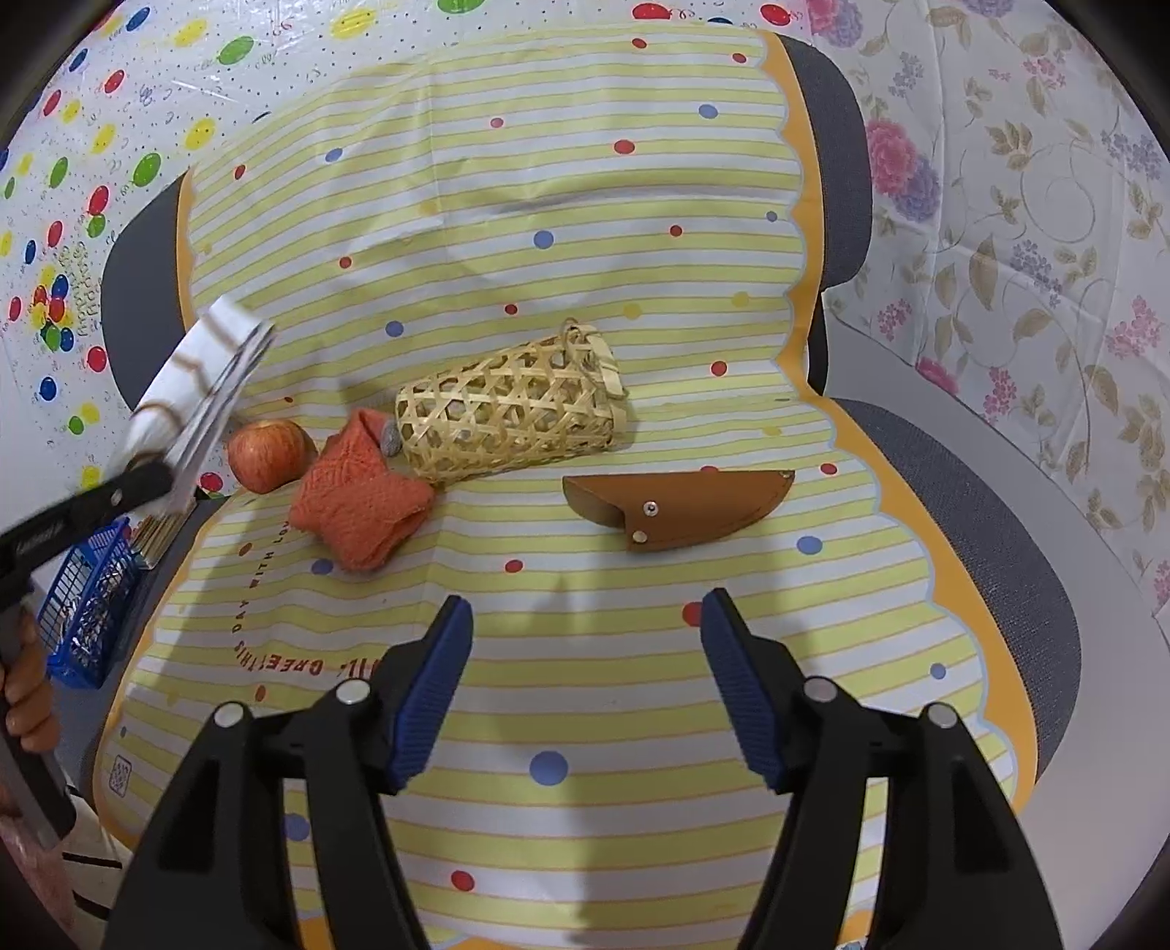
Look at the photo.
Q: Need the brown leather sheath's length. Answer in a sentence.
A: Measured along its longest side, the brown leather sheath is about 120 millimeters.
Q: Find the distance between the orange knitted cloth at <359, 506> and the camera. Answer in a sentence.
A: In camera coordinates, the orange knitted cloth at <359, 506> has a depth of 236 millimeters.
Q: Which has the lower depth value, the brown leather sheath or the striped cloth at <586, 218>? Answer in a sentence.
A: Between the brown leather sheath and the striped cloth at <586, 218>, the one more in the foreground is the brown leather sheath.
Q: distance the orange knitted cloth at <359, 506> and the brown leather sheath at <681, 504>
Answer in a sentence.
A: The distance of the orange knitted cloth at <359, 506> from the brown leather sheath is about 183 millimeters.
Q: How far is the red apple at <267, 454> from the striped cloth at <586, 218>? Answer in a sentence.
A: distance from the red apple to the striped cloth at <586, 218> is roughly 334 millimeters
